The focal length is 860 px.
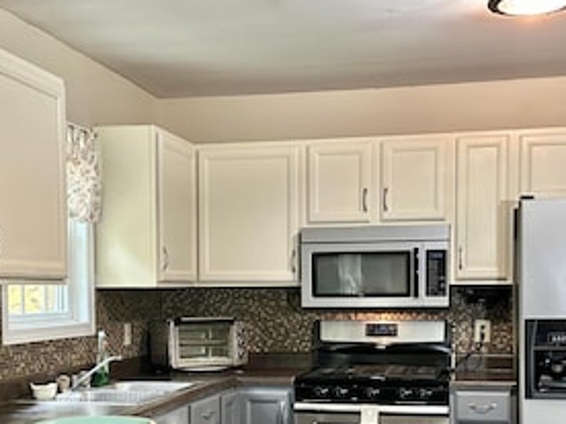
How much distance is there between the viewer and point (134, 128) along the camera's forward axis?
415cm

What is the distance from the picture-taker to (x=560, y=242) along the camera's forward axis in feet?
12.6

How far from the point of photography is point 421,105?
4.80 metres

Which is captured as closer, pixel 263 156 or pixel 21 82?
pixel 21 82

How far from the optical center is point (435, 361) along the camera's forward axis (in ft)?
15.0

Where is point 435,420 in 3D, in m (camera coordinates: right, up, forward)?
(0.73, -0.99, 3.99)

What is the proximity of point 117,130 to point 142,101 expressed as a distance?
755 mm

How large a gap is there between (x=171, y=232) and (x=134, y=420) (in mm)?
2274

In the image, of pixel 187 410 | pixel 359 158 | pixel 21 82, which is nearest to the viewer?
pixel 21 82

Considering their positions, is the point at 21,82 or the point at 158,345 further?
the point at 158,345

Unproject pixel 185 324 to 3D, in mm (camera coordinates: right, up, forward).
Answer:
(-529, -615, 4618)

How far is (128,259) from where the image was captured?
13.6 ft

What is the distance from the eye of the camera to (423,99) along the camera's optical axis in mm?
4802

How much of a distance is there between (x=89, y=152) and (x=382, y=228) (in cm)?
150

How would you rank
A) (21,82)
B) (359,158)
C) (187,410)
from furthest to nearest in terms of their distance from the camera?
1. (359,158)
2. (187,410)
3. (21,82)

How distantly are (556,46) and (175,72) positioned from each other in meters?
1.85

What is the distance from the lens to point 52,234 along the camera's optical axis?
2994 millimetres

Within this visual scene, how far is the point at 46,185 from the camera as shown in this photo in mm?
2964

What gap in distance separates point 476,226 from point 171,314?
1.84m

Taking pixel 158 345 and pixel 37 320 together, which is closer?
pixel 37 320

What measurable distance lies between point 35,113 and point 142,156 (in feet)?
4.18

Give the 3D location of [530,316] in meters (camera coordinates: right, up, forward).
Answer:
(1.11, -0.47, 3.83)

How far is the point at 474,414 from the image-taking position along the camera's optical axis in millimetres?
3980
